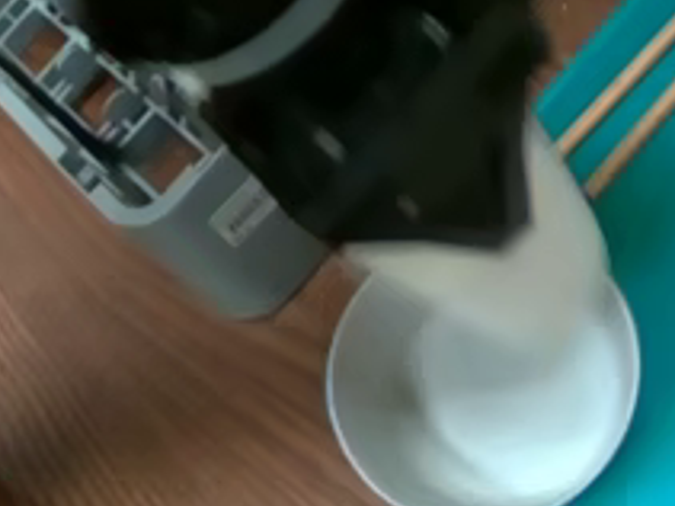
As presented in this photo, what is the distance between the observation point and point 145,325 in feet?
1.752

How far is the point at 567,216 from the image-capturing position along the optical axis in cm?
35.0

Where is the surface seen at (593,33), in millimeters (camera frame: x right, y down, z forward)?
(116, -102, 495)

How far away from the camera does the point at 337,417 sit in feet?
1.382

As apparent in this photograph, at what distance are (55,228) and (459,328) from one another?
0.253m

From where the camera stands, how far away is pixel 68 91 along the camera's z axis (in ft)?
1.955

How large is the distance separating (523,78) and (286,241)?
0.269 meters

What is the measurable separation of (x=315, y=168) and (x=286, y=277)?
0.891ft

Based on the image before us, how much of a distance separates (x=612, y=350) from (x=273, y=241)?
15.5 centimetres

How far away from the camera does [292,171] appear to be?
0.750 feet

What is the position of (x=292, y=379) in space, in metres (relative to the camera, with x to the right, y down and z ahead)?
(-0.022, 0.059, 0.489)

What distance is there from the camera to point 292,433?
478 mm

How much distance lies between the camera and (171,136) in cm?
56.2

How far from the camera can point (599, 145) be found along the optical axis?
46.8cm

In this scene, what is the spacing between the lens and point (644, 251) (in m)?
0.444

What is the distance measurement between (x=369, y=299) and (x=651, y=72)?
16.1cm

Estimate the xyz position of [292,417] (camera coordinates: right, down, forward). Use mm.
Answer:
(-22, 76, 482)
